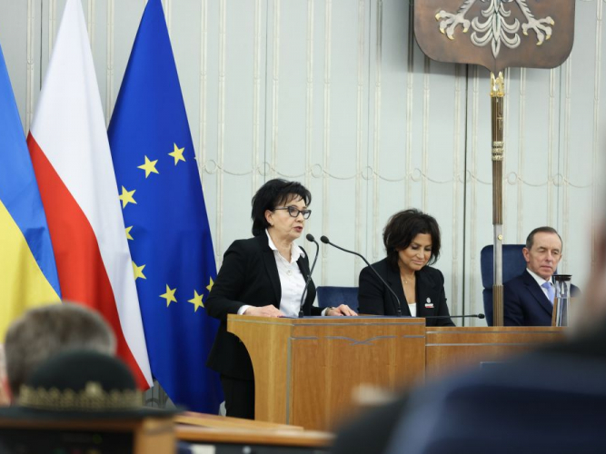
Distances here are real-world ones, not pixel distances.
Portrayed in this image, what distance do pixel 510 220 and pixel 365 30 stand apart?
1.89 metres

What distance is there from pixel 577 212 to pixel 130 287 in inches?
196

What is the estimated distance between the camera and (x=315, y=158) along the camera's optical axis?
13339 millimetres

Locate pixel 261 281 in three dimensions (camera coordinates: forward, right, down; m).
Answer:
(9.58, -0.21, 0.28)

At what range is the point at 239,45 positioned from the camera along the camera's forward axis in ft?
42.5

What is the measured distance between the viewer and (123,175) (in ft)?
37.1

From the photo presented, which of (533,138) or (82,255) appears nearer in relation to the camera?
(82,255)

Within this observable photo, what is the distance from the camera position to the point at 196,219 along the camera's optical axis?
1153 cm

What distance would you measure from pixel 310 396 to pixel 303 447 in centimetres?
477

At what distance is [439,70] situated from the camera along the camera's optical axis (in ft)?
46.0

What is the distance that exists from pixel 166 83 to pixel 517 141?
3.80 metres

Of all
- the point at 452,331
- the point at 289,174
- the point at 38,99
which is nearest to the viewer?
the point at 452,331

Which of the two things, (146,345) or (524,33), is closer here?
(146,345)

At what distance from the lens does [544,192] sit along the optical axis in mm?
14497

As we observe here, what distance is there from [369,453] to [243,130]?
11.5 metres

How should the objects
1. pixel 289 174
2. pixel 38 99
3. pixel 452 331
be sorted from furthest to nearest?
1. pixel 289 174
2. pixel 38 99
3. pixel 452 331

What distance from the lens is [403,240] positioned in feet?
35.1

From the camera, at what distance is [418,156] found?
13.9 m

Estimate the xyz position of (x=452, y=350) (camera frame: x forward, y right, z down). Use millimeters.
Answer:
(8930, 708, 582)

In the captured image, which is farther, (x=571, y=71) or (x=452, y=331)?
(x=571, y=71)

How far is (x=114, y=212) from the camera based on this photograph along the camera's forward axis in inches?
427

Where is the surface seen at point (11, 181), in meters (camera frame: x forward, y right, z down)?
(10.03, -1.55, -0.24)

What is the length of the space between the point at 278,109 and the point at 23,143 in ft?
10.5
